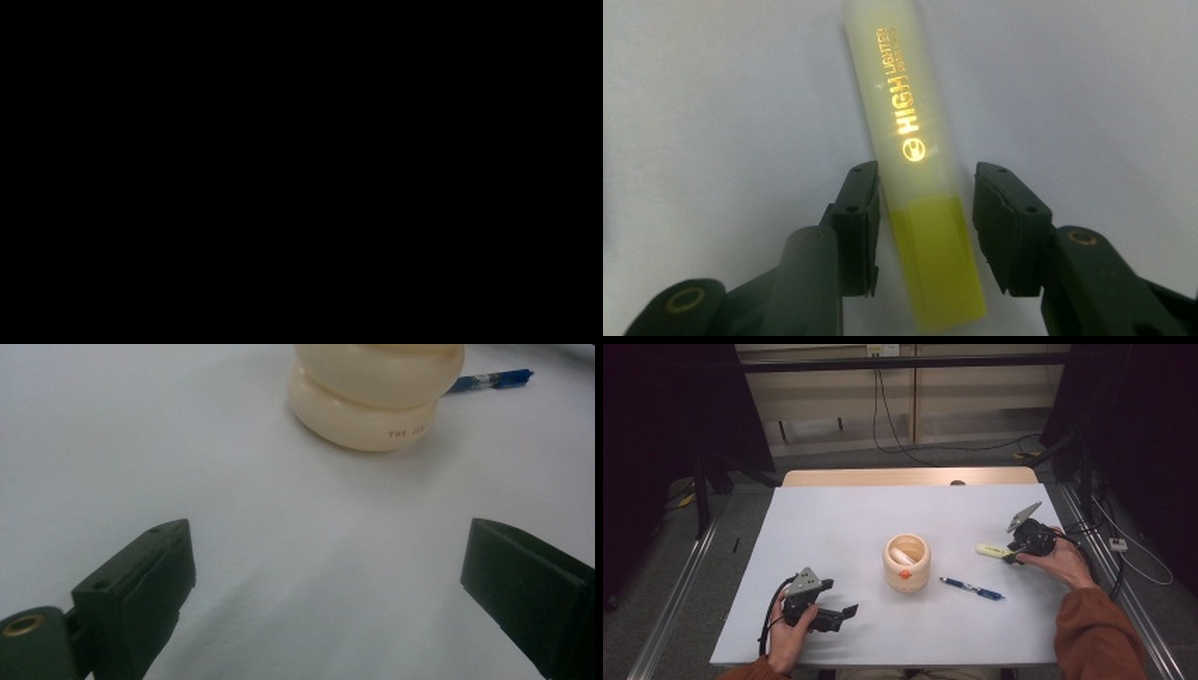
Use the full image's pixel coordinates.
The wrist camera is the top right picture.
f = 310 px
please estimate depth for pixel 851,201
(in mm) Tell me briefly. Pixel 851,201 has a depth from the camera of 74 mm.
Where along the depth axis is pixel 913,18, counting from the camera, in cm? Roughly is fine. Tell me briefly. The depth of pixel 913,18 is 12 cm.
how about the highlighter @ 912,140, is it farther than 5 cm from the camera Yes.
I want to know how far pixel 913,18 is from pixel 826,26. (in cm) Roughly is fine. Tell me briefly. The real-world distance between pixel 913,18 and pixel 826,26 is approximately 3 cm.
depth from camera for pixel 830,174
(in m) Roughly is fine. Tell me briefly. Pixel 830,174 is at a depth of 0.11 m.
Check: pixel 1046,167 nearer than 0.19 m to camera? Yes.
